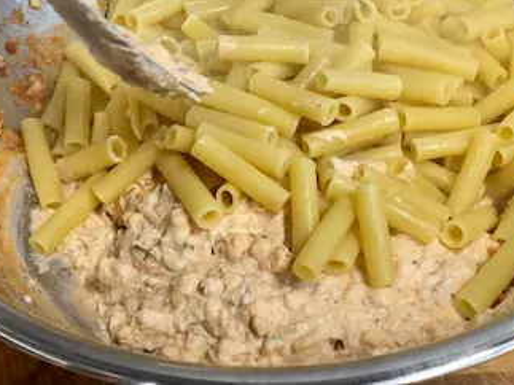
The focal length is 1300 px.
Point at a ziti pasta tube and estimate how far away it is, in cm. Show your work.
Location: (374, 236)
Edges: (365, 185), (384, 287)
Apparent span = √((384 - 365)² + (287 - 185)²) = 104 px
Physical span ≈ 4.6 cm
Distance from the camera = focal length × physical span / apparent span = 1300 × 4.6 / 104 = 57.5 cm
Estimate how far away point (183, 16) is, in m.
0.683
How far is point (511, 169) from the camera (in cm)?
61.8
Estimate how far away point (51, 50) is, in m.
0.680
